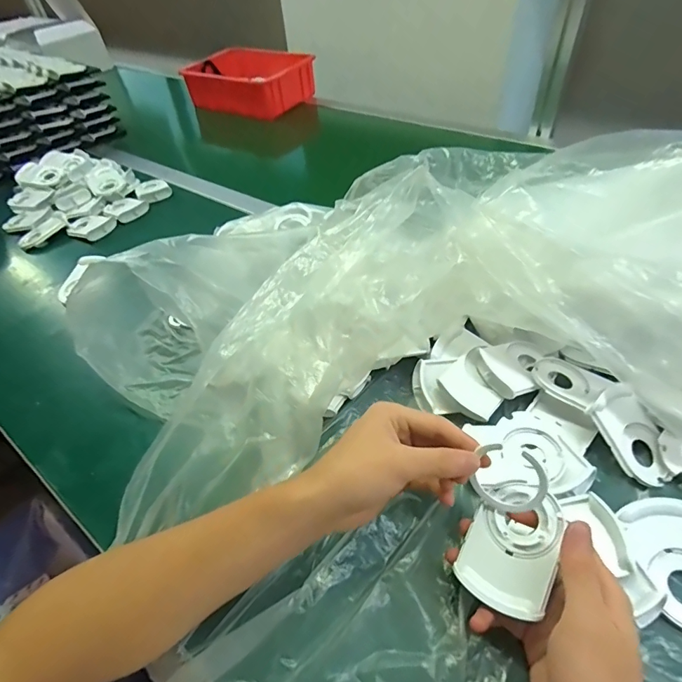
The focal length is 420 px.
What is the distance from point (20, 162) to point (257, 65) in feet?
2.073

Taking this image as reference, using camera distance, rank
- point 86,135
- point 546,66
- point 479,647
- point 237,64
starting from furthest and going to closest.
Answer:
point 237,64, point 86,135, point 546,66, point 479,647

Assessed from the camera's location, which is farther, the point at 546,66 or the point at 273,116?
the point at 273,116

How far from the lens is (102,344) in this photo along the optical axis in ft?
1.523

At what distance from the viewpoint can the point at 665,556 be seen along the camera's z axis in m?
0.310

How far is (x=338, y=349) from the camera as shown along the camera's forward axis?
381mm

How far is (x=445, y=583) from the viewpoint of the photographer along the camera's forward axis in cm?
31.4

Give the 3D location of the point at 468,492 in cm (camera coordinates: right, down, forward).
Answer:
(10.6, 12.7, 35.3)

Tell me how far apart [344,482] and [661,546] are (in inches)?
9.65

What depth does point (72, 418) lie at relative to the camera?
0.464m

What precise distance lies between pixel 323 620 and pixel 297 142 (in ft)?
3.722

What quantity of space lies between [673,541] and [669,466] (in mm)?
63

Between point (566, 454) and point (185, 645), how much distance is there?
1.085 ft

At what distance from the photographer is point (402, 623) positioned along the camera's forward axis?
0.293 m

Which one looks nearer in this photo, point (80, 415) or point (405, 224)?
point (405, 224)

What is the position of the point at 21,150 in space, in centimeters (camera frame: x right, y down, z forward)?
(-68.6, -40.9, 90.9)

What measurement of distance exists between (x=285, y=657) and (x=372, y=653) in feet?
0.196

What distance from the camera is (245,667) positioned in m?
0.286

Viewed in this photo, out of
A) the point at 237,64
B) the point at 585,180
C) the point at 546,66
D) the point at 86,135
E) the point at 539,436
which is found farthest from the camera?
the point at 237,64

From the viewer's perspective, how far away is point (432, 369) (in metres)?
0.436

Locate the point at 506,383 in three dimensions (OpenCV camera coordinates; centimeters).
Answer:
(15.5, 4.0, 39.7)

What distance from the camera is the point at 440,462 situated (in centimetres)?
28.5

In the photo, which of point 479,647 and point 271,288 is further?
point 271,288
